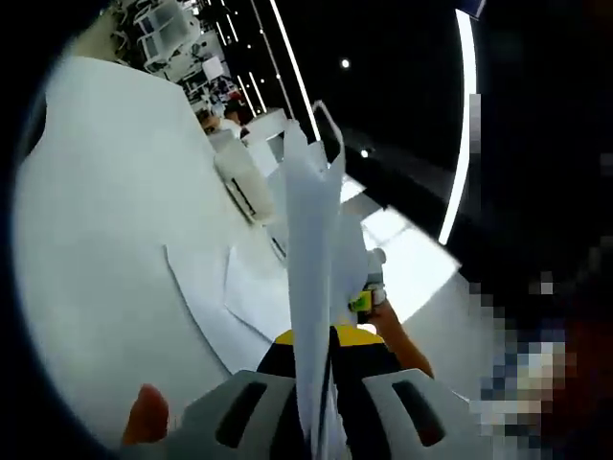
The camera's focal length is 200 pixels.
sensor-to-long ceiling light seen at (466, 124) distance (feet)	4
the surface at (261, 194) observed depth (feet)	3
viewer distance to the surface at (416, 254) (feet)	10
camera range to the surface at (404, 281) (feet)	9
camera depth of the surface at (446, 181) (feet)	8
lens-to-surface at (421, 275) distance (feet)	9
